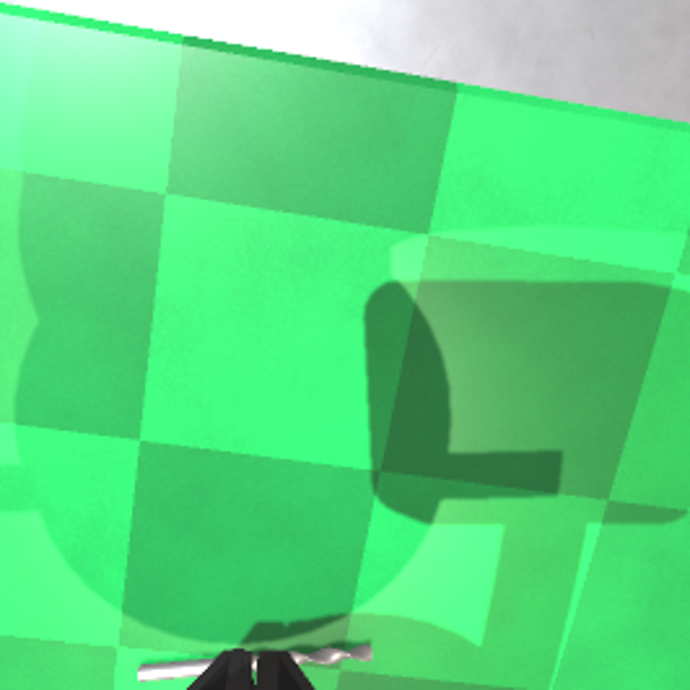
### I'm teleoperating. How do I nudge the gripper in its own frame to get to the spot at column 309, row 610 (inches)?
Right 0.4in, up 0.0in, forward 0.9in

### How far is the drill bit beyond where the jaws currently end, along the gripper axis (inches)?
0.7in

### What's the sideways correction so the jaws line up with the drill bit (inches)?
Left 0.6in

